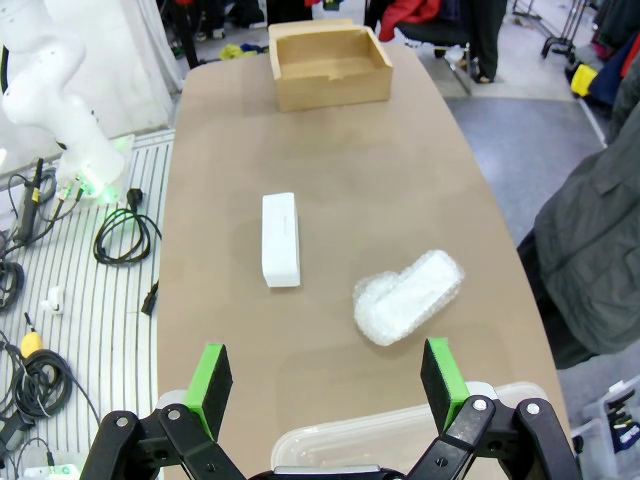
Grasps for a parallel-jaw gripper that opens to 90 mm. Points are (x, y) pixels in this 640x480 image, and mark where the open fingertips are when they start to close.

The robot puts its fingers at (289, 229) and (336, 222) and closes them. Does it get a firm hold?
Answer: No

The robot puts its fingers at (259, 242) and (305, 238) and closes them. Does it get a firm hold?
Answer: Yes

